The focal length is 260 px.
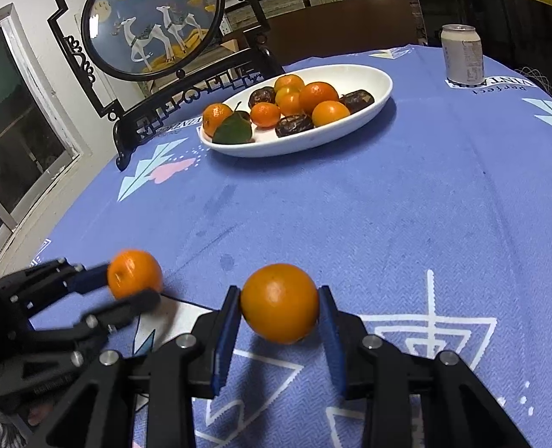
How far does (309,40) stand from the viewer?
37.17 inches

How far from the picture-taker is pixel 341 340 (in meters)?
0.08

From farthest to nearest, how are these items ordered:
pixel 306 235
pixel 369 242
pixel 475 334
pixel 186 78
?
pixel 186 78
pixel 306 235
pixel 369 242
pixel 475 334

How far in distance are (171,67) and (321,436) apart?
580mm

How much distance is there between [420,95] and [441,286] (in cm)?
27.5

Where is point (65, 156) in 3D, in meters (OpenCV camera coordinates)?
(-1.163, -0.375, 1.064)

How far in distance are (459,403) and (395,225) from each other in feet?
0.43

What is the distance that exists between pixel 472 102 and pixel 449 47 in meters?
0.10

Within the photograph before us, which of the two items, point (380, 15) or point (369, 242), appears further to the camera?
point (380, 15)

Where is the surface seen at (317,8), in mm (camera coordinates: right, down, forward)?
(176, -919, 823)

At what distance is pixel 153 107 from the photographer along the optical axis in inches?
18.62

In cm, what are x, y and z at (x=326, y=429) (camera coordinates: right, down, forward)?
(2.4, 9.7, 9.3)

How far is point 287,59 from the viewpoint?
41.20 inches

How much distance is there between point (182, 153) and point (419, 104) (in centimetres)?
34.5

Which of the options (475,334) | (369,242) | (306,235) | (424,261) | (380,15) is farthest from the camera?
(380,15)

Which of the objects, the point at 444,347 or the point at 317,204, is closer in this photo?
the point at 444,347

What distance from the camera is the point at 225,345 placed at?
0.267ft

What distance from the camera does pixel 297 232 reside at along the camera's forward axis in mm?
189

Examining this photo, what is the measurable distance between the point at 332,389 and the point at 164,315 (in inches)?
5.17

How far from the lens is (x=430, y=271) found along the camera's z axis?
0.427 ft

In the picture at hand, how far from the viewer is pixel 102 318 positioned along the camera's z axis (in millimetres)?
120

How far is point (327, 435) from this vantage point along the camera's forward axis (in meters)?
0.09
